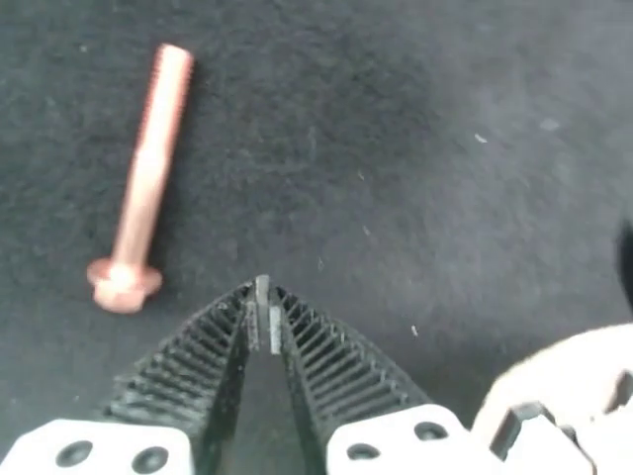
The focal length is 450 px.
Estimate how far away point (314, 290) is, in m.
0.147
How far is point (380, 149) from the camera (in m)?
0.134
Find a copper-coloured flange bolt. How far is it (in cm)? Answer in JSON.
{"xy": [138, 188], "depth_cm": 12.7}
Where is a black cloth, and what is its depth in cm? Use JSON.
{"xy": [444, 149], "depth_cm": 13.6}
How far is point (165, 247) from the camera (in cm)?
13.8
